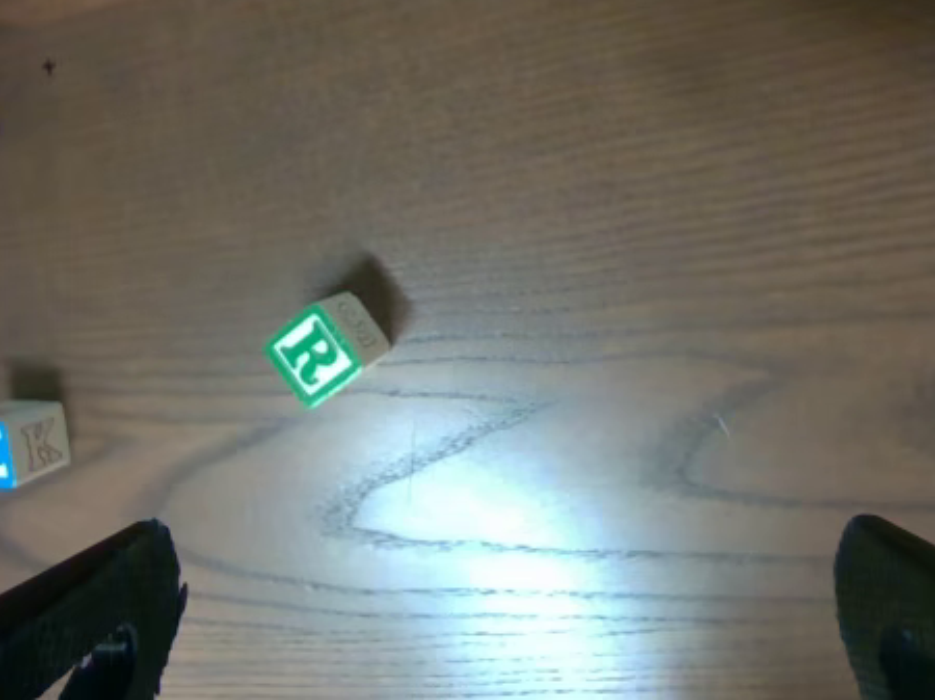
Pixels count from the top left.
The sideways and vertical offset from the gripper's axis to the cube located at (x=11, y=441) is 20.4cm left and 9.0cm down.
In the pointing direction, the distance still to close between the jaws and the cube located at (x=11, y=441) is 16.0cm.
